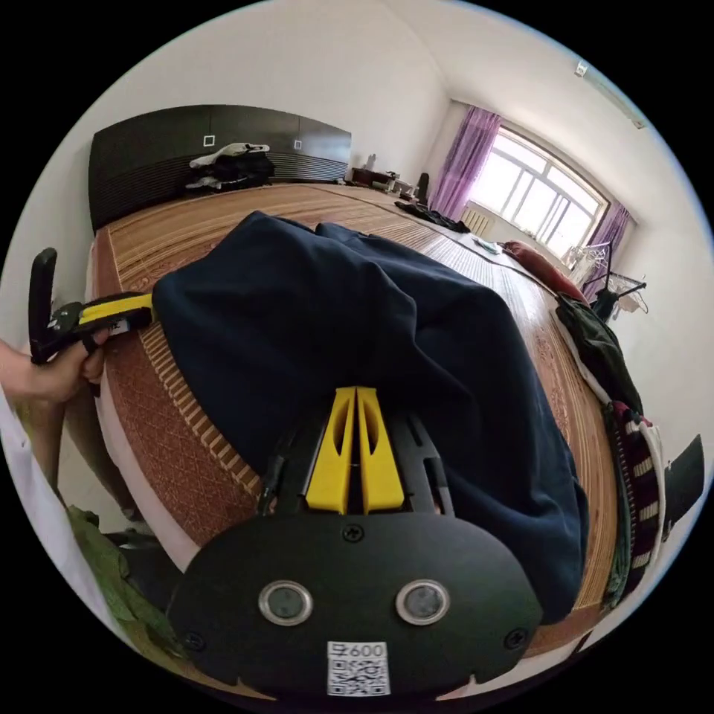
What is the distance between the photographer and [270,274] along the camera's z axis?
9.61 inches

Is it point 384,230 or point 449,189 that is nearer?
point 384,230

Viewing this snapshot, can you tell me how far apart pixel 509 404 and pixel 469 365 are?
0.206 feet

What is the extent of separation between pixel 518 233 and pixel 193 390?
5.511 metres

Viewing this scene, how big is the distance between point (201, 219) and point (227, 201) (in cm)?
30.7

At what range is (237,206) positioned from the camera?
62.9 centimetres

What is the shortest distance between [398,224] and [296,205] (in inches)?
18.18

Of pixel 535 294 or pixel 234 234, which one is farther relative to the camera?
pixel 535 294

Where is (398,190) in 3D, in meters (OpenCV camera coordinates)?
(0.544, -2.413, 2.283)

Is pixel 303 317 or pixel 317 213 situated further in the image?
pixel 317 213

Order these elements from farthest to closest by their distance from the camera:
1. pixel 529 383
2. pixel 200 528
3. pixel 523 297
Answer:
pixel 523 297, pixel 529 383, pixel 200 528

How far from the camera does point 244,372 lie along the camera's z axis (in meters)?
0.198

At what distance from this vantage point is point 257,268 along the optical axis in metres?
0.257

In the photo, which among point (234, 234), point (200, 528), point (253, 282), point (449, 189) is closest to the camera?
point (200, 528)

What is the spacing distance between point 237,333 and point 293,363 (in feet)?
0.257

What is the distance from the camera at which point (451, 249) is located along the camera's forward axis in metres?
0.812

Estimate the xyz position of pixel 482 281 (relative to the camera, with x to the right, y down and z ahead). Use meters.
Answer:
(0.446, -0.306, 0.650)

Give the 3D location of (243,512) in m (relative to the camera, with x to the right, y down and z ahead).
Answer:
(-0.094, 0.119, 0.132)

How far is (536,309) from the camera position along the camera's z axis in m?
0.576

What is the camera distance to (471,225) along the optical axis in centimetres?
357.1

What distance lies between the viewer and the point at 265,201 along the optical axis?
28.58 inches

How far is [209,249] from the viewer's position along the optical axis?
37.5 centimetres

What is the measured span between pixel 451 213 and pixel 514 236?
1449 mm
